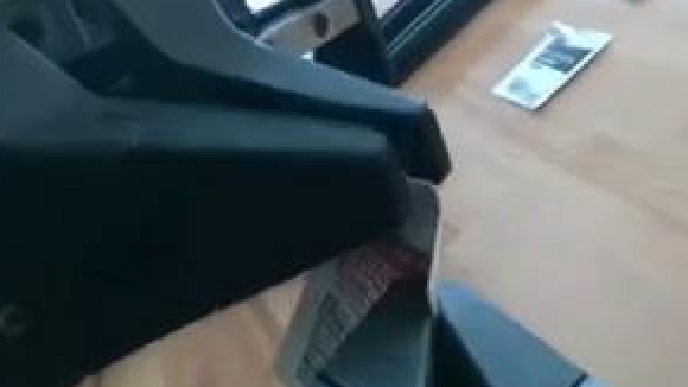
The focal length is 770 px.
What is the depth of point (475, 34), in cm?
50.6
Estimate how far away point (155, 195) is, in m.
0.11
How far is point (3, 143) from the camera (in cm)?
11.2
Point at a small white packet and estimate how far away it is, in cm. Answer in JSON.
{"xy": [568, 48], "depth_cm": 41.9}
